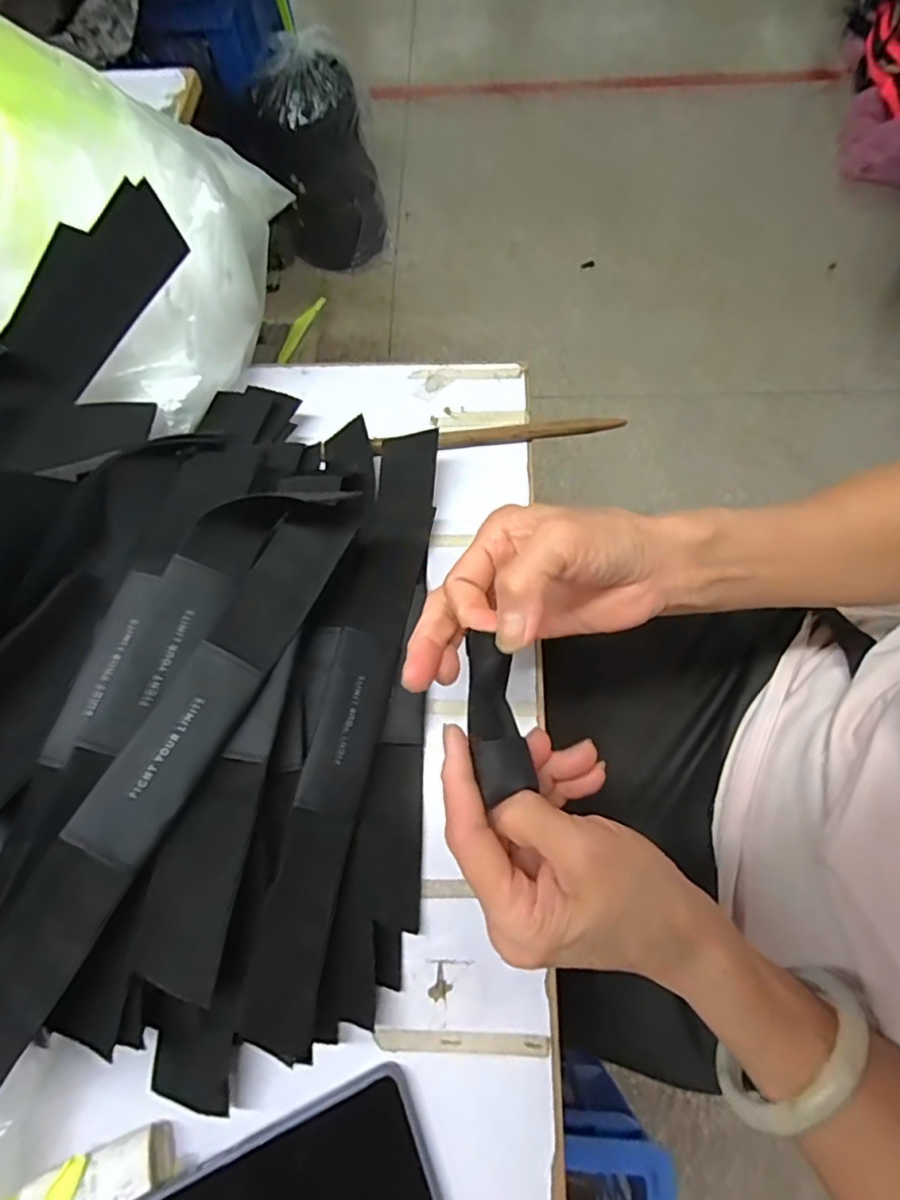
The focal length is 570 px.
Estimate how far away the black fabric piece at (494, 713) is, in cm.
24.5
